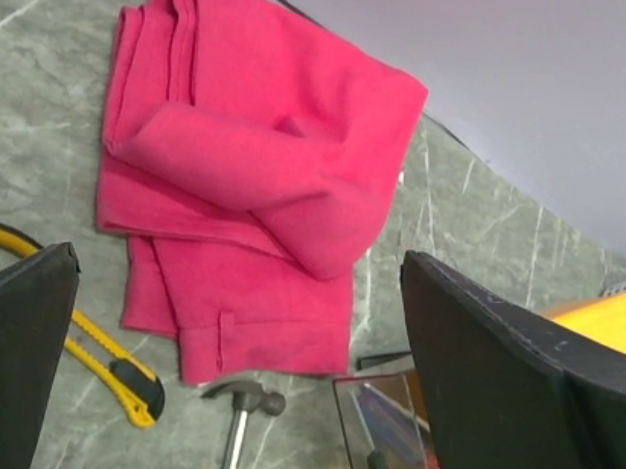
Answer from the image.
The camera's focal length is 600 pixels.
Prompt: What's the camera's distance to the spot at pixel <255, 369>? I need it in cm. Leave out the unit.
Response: 46.5

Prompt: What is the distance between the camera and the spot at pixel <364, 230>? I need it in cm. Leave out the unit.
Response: 51.0

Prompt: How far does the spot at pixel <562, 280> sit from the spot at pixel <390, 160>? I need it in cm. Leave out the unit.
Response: 38.9

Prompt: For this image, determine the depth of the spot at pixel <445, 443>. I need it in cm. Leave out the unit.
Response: 12.2

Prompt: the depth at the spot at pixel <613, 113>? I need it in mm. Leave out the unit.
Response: 680

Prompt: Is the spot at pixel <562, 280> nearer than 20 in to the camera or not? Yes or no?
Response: No.

